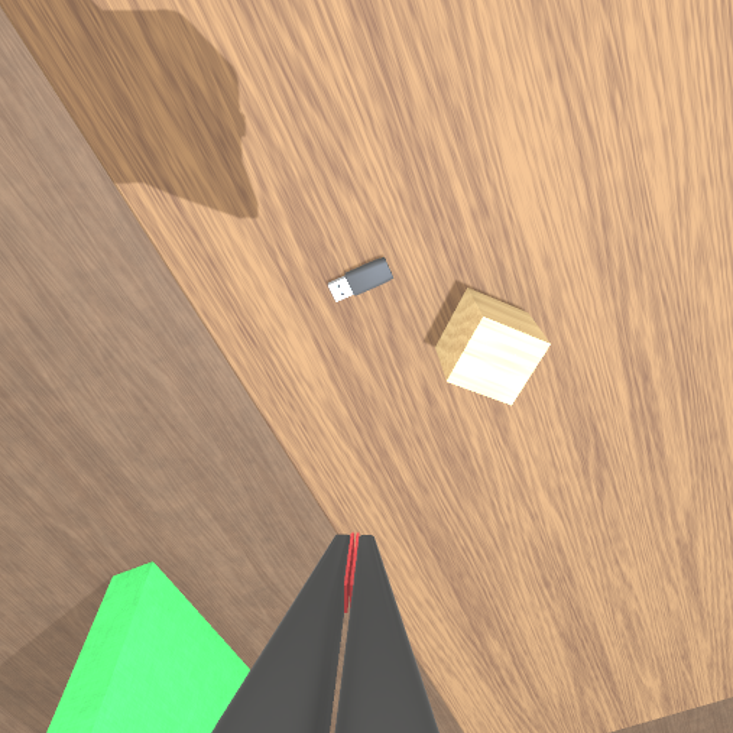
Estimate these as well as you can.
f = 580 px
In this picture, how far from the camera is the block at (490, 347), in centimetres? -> 33.4 cm
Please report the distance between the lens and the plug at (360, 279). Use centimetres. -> 35.1 cm
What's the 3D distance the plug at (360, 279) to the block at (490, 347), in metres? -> 0.088 m
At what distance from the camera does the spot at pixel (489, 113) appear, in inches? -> 12.5 in
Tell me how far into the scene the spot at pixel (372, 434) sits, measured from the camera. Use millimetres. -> 415 mm
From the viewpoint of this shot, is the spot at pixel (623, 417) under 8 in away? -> No
